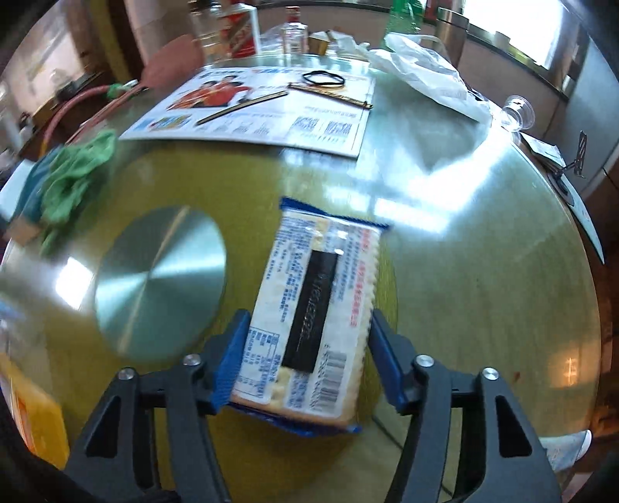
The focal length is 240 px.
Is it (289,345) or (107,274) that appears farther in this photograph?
(107,274)

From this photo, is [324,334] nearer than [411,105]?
Yes

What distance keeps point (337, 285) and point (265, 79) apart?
315 millimetres

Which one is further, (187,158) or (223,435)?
(187,158)

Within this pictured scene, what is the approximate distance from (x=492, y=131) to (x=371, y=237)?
328mm

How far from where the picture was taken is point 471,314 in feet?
0.450

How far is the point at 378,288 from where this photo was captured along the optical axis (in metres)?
0.138

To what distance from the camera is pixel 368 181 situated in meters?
0.175

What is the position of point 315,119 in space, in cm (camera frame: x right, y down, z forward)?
(0.9, -13.5, 20.9)

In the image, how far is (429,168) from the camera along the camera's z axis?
189 mm

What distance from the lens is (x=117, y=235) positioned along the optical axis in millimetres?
157

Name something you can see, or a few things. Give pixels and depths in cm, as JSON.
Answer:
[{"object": "worktop", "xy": [484, 271], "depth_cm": 15.0}, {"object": "rectangular cracker packet", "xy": [313, 310], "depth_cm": 10.3}]

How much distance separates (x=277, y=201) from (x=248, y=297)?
0.234ft

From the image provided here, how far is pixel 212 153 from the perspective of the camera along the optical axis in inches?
7.58

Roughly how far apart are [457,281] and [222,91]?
13.75 inches

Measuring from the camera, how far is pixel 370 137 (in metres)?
0.199

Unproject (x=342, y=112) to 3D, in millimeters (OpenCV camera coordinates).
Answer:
(37, -149, 216)

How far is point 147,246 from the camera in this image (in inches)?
5.88
